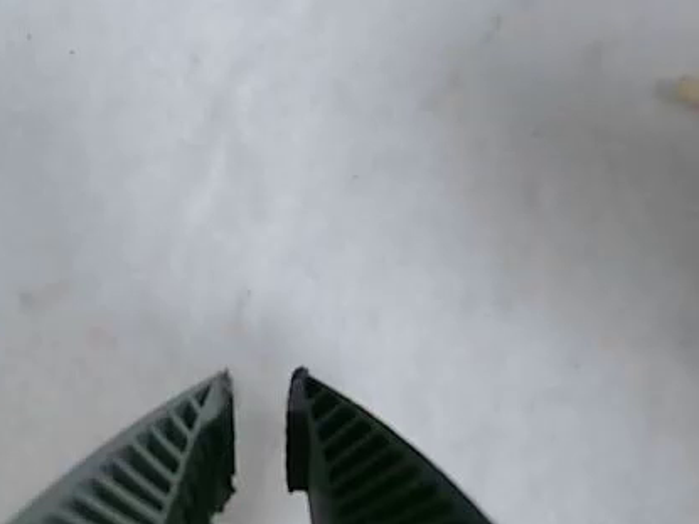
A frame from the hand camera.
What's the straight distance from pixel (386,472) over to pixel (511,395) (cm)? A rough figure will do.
Estimated: 5 cm.
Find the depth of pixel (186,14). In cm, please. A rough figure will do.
18 cm or so.
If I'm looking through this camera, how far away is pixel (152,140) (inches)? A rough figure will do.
Maybe 7 in.
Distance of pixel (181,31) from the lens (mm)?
178 mm, roughly.
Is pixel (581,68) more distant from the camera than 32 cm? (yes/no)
no
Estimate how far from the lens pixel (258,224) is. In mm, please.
Depth: 164 mm.
